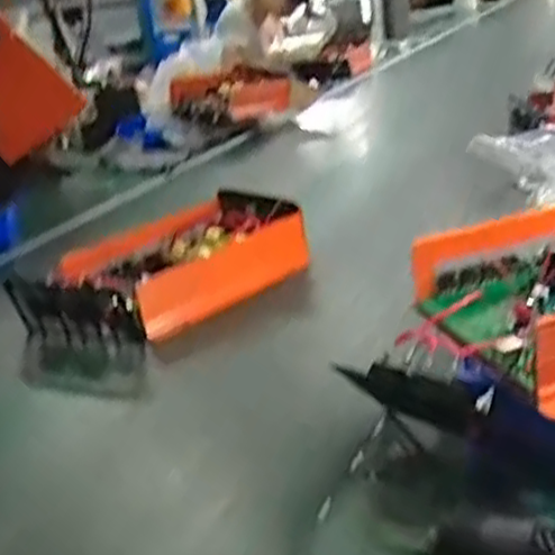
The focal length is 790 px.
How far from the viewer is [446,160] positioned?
134.0 cm

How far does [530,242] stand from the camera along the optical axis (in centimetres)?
72.0

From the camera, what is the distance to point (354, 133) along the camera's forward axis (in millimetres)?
2629

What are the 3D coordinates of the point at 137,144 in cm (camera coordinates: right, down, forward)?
(-30.9, -29.4, 175.6)

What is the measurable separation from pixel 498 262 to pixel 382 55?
5.887ft

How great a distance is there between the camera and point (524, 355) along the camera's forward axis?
1.945 ft

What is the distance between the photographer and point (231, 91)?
180.3 cm

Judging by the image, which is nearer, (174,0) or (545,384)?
(545,384)

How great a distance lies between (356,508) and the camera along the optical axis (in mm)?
594

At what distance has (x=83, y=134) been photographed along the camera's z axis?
1.81m

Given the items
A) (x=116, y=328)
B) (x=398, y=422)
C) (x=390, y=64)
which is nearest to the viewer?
(x=398, y=422)

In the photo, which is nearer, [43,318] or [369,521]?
[369,521]

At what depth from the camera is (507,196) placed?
1.34m

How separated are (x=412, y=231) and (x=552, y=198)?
0.39 m

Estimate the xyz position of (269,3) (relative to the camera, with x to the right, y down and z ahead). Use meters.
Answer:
(-0.022, -0.701, 2.042)

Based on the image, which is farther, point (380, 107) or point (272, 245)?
point (380, 107)

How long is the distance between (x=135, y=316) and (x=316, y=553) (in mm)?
433

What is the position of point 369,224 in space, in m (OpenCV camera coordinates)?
(0.184, -0.107, 1.598)

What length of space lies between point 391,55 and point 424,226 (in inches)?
39.36

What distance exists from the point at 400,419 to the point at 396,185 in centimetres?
91.3

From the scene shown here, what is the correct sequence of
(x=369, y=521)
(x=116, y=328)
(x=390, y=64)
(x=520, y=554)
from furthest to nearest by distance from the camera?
(x=390, y=64), (x=116, y=328), (x=369, y=521), (x=520, y=554)

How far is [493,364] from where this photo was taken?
0.60 metres

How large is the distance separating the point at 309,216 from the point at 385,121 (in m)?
1.05
